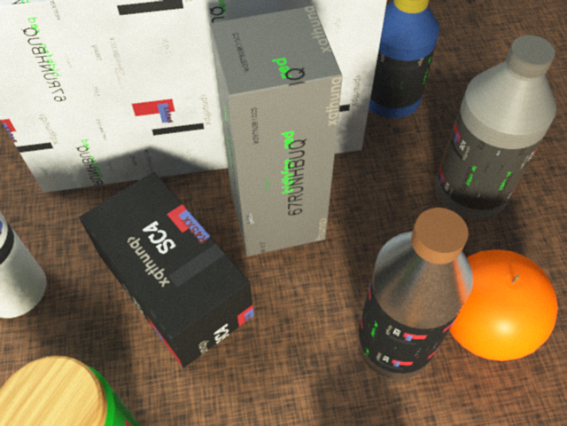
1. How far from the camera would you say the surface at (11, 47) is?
436 mm
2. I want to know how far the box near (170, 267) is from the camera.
465 mm
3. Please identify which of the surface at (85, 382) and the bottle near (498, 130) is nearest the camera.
the surface at (85, 382)
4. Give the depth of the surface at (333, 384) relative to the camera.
482 mm
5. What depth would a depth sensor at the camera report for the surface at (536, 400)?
475 mm
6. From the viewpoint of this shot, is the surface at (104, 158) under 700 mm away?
yep
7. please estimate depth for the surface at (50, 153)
536 mm
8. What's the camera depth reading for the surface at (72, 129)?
514 mm
